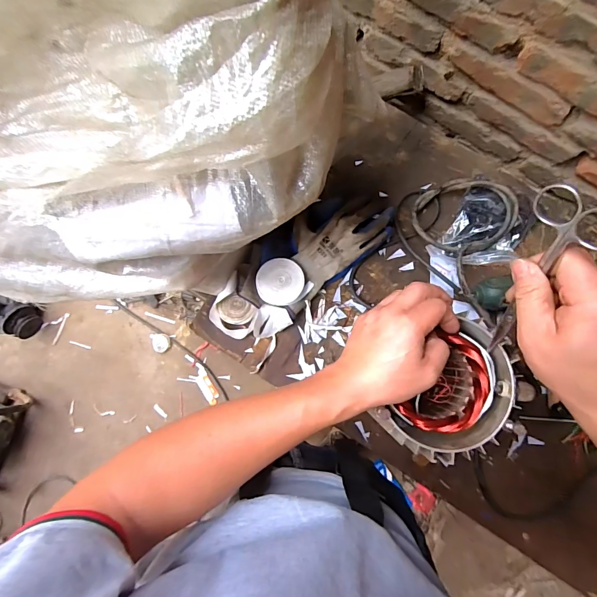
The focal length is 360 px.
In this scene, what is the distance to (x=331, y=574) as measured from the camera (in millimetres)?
253

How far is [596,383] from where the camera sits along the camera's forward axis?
24.4cm

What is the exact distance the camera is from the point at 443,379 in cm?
42.8

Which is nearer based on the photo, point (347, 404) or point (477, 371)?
point (347, 404)

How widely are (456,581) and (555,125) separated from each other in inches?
49.45

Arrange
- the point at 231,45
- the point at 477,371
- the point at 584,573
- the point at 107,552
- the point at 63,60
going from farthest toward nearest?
the point at 584,573 → the point at 477,371 → the point at 63,60 → the point at 107,552 → the point at 231,45

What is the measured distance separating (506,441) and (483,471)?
54 millimetres

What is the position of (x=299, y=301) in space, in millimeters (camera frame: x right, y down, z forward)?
(1, 4, 518)

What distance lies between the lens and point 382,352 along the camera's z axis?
316 mm

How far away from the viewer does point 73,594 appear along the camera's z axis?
0.649 feet

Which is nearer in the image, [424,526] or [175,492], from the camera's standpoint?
[175,492]

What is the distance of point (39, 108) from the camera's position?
263 millimetres

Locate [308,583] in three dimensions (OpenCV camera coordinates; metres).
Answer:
(0.007, 0.185, 0.236)

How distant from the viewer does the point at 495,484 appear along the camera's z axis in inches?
19.57

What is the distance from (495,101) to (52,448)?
170.6cm

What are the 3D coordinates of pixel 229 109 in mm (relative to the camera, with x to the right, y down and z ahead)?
(-39, -106, 205)

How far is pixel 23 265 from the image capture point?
31.6cm

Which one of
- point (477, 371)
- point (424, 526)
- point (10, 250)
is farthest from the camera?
point (424, 526)

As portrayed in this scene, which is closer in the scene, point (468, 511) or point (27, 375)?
point (468, 511)

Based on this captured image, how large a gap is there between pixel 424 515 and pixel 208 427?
3.953 ft

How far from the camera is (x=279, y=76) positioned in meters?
0.200

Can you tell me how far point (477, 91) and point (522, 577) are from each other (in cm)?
133.7

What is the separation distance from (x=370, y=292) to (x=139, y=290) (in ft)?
1.065
